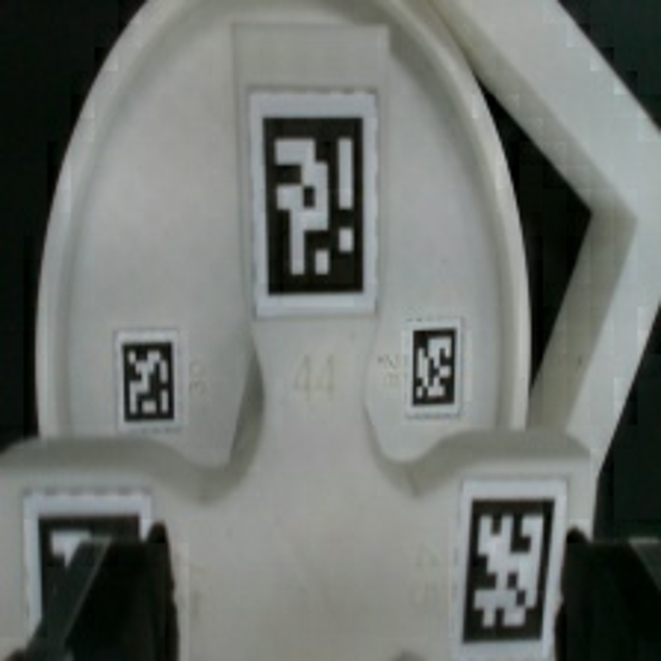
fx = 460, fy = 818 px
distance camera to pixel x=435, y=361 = 21.6 cm.
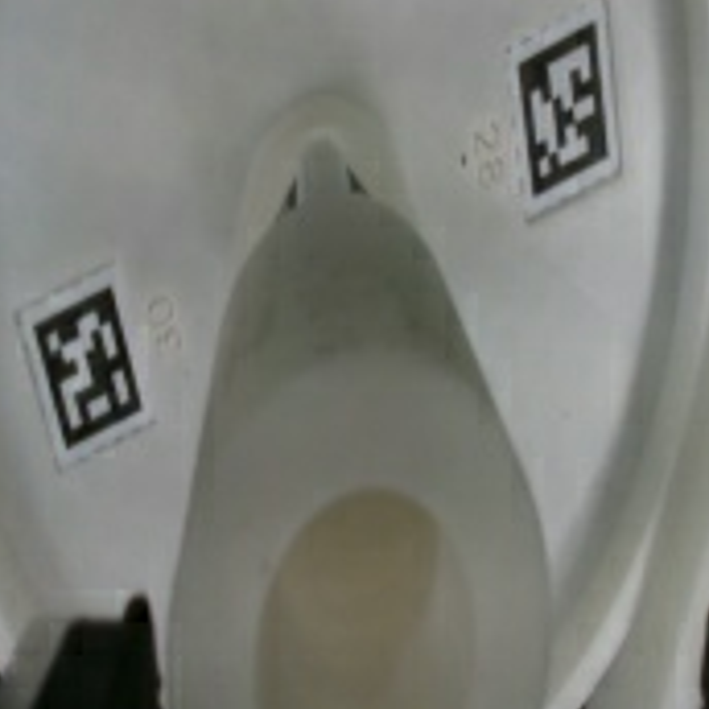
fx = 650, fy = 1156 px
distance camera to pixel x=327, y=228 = 9.1 cm.
